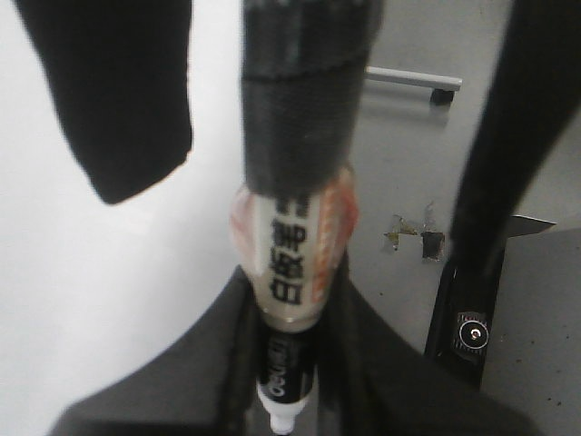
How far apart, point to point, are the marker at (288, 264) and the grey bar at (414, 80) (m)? 1.185 meters
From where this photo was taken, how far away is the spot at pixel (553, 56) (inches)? 5.1 inches
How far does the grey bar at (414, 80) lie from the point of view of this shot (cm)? 118.1 centimeters
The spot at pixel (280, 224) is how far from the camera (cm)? 8.4 centimeters
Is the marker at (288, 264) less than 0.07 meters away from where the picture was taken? no
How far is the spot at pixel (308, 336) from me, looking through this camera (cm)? 10.2 centimeters
